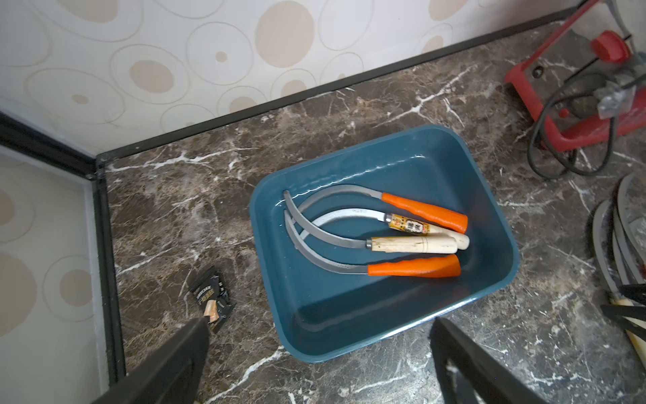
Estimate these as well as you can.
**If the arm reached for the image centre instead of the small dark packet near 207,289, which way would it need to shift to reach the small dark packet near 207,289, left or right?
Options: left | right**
left

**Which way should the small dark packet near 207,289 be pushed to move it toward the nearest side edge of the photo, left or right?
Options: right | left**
left

